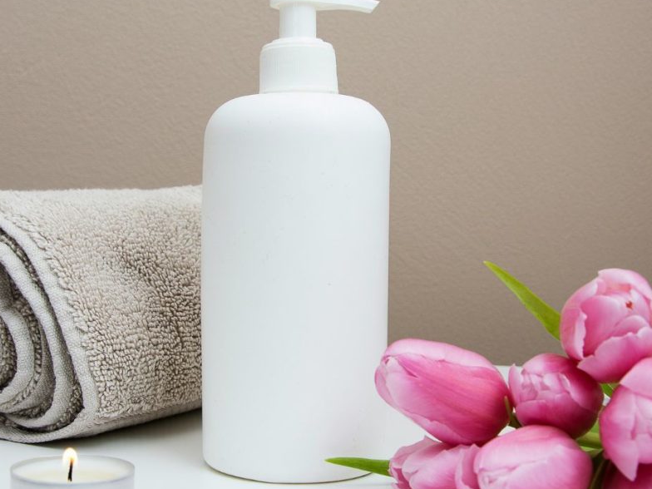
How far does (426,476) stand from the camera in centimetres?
38

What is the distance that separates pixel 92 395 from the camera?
483 mm

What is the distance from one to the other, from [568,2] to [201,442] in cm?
54

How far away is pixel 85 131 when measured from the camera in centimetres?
87

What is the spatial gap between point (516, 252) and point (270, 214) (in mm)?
456

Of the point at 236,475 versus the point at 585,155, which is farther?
the point at 585,155

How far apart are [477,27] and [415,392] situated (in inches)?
21.1

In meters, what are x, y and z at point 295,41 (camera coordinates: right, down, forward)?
(-0.02, -0.11, 0.46)

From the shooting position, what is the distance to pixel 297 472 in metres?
0.44

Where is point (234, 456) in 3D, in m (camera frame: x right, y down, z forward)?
(-0.05, 0.11, 0.45)

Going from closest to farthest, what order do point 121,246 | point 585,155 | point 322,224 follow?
point 322,224 → point 121,246 → point 585,155

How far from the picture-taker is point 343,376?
45 centimetres

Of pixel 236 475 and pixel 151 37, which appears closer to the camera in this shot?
pixel 236 475

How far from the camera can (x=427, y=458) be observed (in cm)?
39

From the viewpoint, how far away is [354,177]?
45cm

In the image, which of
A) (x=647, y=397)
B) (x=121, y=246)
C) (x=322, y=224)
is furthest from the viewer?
(x=121, y=246)

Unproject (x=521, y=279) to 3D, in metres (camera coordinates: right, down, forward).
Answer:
(0.19, 0.03, 0.85)

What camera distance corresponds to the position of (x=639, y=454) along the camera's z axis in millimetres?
332

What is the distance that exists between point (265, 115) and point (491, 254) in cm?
45

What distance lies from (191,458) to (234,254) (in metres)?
0.13

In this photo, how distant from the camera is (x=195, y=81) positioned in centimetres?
85

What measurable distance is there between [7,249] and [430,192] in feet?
1.49

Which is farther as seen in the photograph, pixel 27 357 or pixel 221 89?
pixel 221 89
